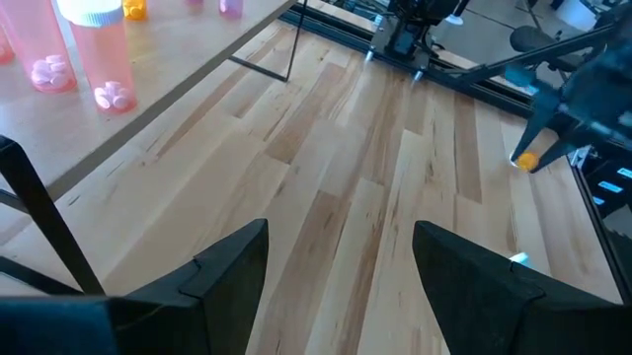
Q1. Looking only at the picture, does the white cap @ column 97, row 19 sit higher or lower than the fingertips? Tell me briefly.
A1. The white cap @ column 97, row 19 is higher in the picture.

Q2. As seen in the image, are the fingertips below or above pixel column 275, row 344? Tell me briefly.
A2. In the image, the fingertips are above pixel column 275, row 344.

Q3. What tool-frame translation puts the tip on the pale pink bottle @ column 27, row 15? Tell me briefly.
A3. 15.5 centimeters left, 7.9 centimeters up and 8.0 centimeters forward, gripper frame.

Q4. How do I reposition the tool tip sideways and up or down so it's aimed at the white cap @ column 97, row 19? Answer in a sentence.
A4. Slide 11.9 centimeters left and 7.7 centimeters up.

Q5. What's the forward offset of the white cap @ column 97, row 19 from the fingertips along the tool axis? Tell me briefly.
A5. Roughly 7.7 centimeters ahead of the tips.

